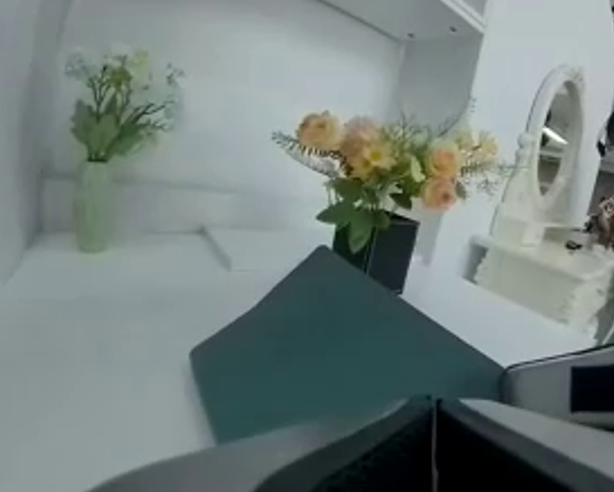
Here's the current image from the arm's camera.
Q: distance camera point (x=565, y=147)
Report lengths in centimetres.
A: about 138.2 centimetres
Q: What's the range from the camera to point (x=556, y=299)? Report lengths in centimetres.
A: about 89.2 centimetres
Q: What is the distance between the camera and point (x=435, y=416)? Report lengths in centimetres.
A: about 9.4 centimetres
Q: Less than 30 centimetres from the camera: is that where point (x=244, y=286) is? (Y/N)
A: N
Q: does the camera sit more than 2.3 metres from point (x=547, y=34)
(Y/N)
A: N
